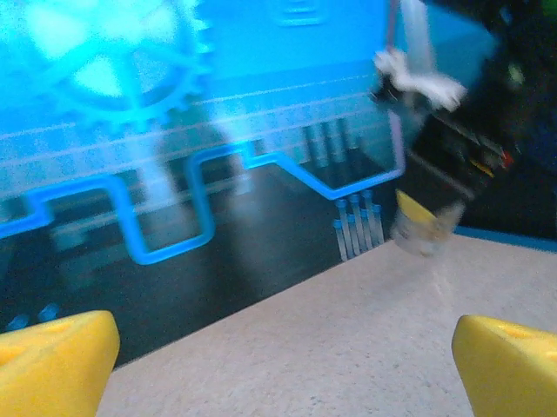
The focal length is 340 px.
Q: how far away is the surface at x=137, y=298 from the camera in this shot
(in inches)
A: 21 inches
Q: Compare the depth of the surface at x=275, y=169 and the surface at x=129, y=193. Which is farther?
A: the surface at x=275, y=169
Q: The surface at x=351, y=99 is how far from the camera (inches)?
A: 27 inches
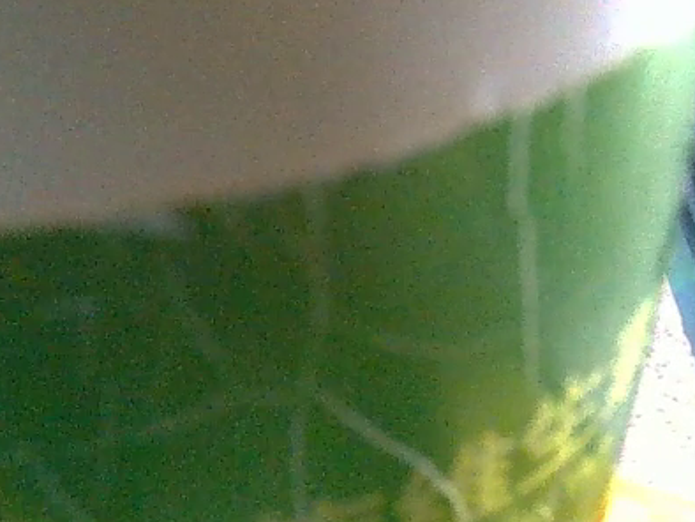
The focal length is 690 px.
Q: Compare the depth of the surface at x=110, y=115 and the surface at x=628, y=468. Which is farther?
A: the surface at x=628, y=468
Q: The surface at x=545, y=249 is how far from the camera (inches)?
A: 2 inches
